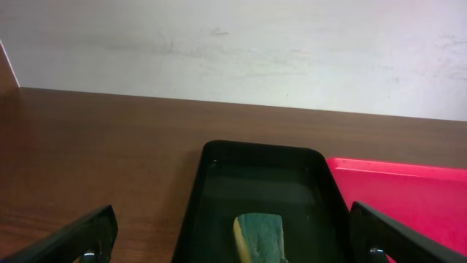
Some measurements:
(1) How far forward until the jaws are level with the red tray at (417, 193) (centimetres)? Tell me briefly.
Solution: About 22.1 centimeters along the axis.
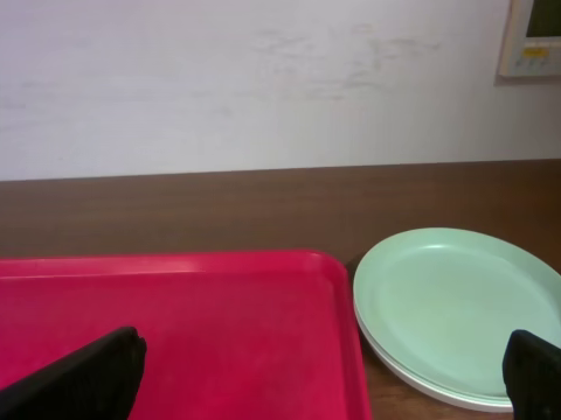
(2) How far forward until the jaws are level with the plate at (454, 287) (centimetres)? Tell me briefly.
Solution: About 22.2 centimeters along the axis.
